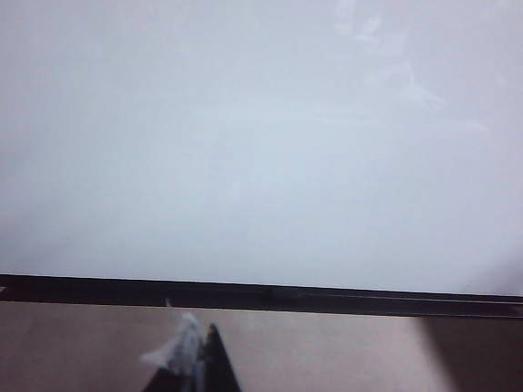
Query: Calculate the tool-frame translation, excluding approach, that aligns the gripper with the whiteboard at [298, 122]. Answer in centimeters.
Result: 6.2 cm right and 6.7 cm down
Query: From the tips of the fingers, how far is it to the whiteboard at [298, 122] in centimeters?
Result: roughly 31.9 cm
